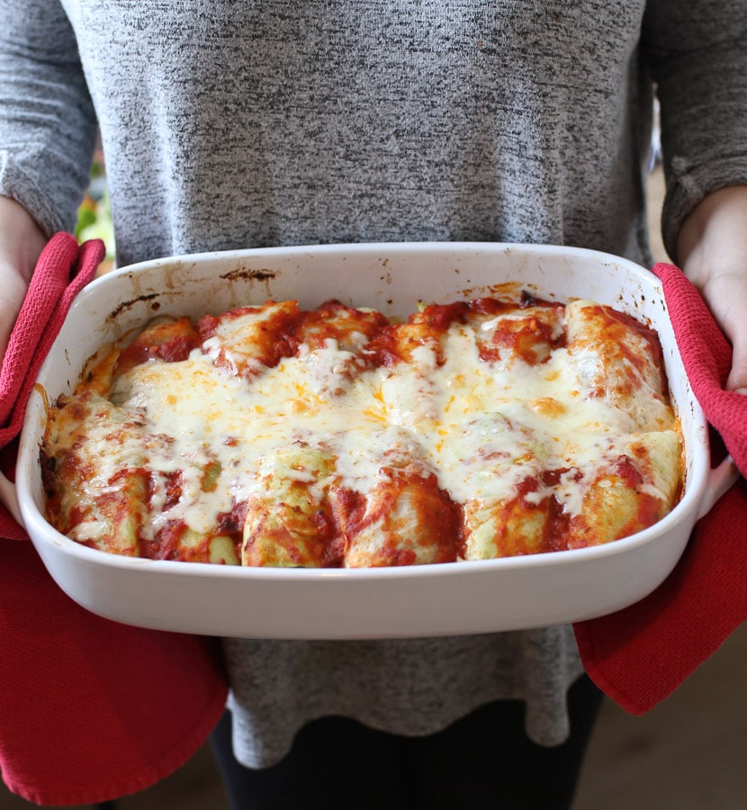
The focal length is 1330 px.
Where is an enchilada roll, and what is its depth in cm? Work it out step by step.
Position in the image: (95, 473)
Edges: (83, 392), (110, 551)
Size in the image = √((110 - 83)² + (551 - 392)²) = 161 px
Actual size ≈ 8.0 cm
Distance = focal length × actual size / size in the image = 1330 × 8.0 / 161 = 66.1 cm
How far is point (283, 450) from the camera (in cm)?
66.8
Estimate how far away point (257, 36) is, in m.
0.709
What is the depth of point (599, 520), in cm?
63.4
